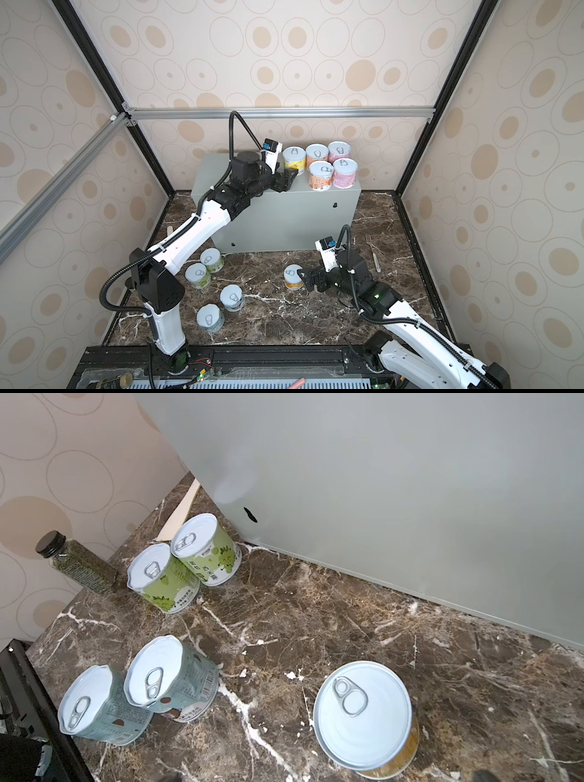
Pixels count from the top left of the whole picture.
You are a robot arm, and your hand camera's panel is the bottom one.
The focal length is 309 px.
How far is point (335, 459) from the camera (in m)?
0.229
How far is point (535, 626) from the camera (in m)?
0.260
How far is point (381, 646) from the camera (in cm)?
31.6
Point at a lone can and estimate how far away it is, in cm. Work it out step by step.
Pixel: (365, 717)
Endpoints: (319, 742), (412, 702)
Size in pixels = √((412 − 319)² + (742 − 702)²) = 101 px
True size ≈ 7.4 cm
Distance = focal length × true size ÷ size in pixels = 309 × 7.4 ÷ 101 = 22.6 cm
